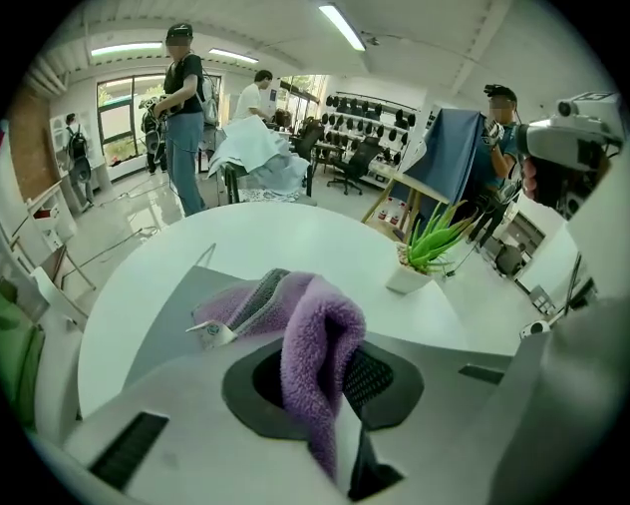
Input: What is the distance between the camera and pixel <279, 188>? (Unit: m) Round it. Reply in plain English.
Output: The range from the camera to pixel <279, 188> is 0.88 m.
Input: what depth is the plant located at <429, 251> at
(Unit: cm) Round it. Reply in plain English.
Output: The plant located at <429, 251> appears at a camera distance of 14 cm.
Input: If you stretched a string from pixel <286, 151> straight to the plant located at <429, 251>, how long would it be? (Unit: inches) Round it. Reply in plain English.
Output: The estimated distance from the plant located at <429, 251> to pixel <286, 151> is 40 in.
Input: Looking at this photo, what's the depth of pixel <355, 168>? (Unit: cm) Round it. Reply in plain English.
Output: The estimated depth of pixel <355, 168> from the camera is 240 cm.
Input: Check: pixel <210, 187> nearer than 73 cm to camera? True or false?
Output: false
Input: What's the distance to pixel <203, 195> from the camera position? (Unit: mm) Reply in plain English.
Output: Pixel <203, 195> appears at a camera distance of 1636 mm.
